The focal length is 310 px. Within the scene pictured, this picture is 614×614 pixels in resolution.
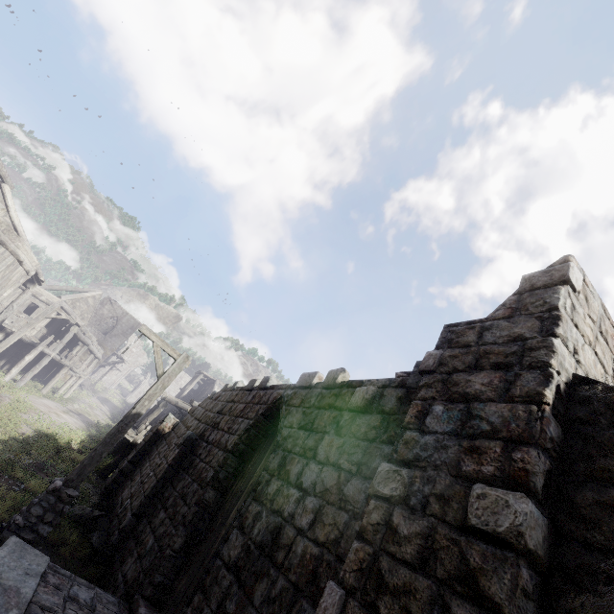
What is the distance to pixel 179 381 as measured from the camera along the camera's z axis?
221 feet

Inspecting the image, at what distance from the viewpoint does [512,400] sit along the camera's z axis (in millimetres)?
2607

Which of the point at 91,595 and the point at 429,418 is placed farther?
the point at 91,595

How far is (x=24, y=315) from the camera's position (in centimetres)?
2222

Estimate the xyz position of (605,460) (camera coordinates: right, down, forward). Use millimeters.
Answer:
(2080, 1065, 2137)

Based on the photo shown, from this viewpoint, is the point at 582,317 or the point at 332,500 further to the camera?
the point at 332,500

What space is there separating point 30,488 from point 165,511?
426 centimetres

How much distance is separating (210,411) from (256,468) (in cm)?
479

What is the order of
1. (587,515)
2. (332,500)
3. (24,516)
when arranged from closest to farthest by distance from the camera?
1. (587,515)
2. (332,500)
3. (24,516)

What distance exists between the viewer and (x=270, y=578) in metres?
3.53

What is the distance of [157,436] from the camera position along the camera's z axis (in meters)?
13.1

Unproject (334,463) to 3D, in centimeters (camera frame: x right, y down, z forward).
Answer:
(37, 210, 411)

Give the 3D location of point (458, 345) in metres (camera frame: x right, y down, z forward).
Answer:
(1.75, 0.45, 3.55)

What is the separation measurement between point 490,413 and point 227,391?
29.8 ft

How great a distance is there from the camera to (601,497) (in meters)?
2.02

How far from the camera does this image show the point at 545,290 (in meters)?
3.24

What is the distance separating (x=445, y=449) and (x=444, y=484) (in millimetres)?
309

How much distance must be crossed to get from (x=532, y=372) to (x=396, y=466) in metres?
1.48

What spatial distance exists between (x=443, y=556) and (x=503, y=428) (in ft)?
3.45

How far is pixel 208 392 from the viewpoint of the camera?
38.3m

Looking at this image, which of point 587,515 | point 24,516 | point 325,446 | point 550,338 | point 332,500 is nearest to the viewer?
point 587,515

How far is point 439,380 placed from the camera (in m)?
3.36

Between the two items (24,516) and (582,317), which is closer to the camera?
(582,317)
